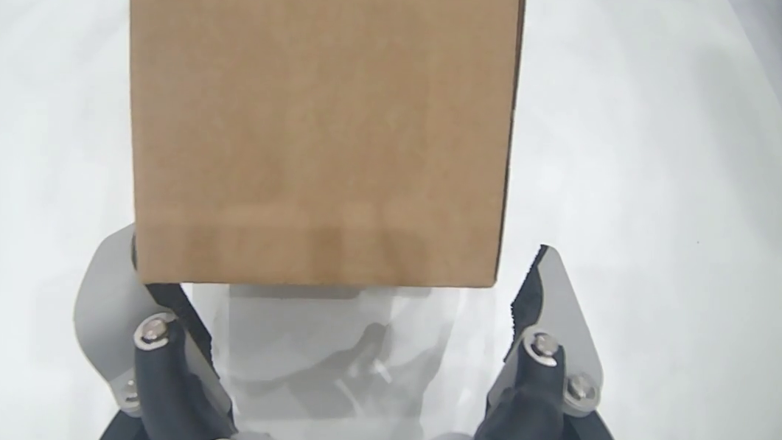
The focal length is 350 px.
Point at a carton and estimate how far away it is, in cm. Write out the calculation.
Pixel: (323, 41)
Edge pixels: (131, 58), (518, 64)
Size in the image = sqrt((518 - 131)^2 + (64 - 58)^2) = 387 px
True size ≈ 7.8 cm
Distance from the camera = focal length * true size / size in the image = 350 * 7.8 / 387 = 7.1 cm
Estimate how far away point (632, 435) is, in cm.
14.4
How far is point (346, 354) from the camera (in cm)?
14.2
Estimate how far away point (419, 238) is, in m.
0.076
